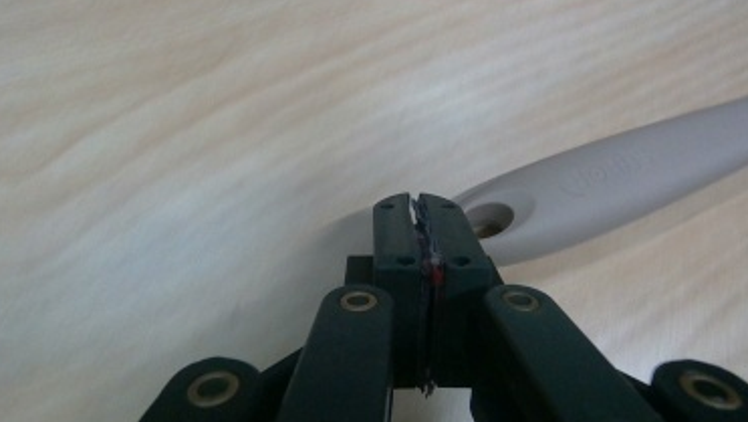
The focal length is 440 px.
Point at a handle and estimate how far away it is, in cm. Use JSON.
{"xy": [561, 200], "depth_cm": 11.7}
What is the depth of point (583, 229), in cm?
11.8
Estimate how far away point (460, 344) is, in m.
0.078
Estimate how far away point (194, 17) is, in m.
0.137
